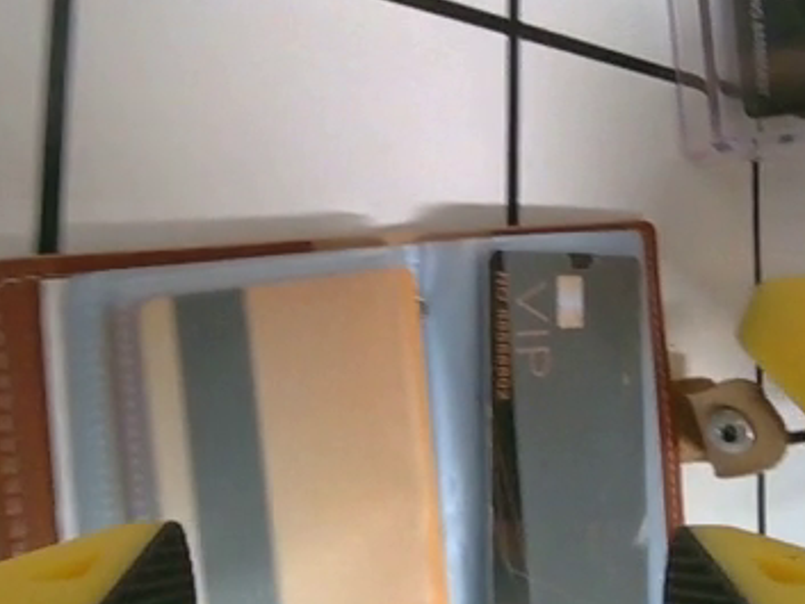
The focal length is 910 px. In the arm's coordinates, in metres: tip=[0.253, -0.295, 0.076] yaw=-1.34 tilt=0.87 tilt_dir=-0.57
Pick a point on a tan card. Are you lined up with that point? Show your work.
Tan card: at (318, 507)
Going straight down, the gripper lands at: (184, 490)
Error right in the image ≈ 0.025 m
Error up in the image ≈ -0.006 m
Image right, in the arm's axes = (cos(yaw), sin(yaw)) = (cos(-1.34), sin(-1.34)) = (0.229, -0.973)
Image up, in the arm's axes = (-sin(yaw), cos(yaw)) = (0.973, 0.229)
Move = error right · image right + error up · image up = 0.025 · (0.229, -0.973) + (-0.006) · (0.973, 0.229) = (0.000, -0.026) m
Goal = tip + move = (0.253, -0.295) + (0.000, -0.026) = (0.253, -0.321) m
Length of the move = √(0.000² + (-0.026)²) = 0.026 m
Lined up (within 0.02 m)? 0.026 ≥ 0.02, so no
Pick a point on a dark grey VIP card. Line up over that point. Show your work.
Dark grey VIP card: at (575, 450)
Going straight down, the gripper lands at: (184, 490)
Error right in the image ≈ 0.090 m
Error up in the image ≈ -0.002 m
Image right, in the arm's axes = (cos(yaw), sin(yaw)) = (cos(-1.34), sin(-1.34)) = (0.229, -0.973)
Image up, in the arm's axes = (-sin(yaw), cos(yaw)) = (0.973, 0.229)
Move = error right · image right + error up · image up = 0.090 · (0.229, -0.973) + (-0.002) · (0.973, 0.229) = (0.019, -0.088) m
Goal = tip + move = (0.253, -0.295) + (0.019, -0.088) = (0.272, -0.383) m
Length of the move = √(0.019² + (-0.088)²) = 0.090 m
Lined up already (within 0.02 m)? 0.090 ≥ 0.02, so no
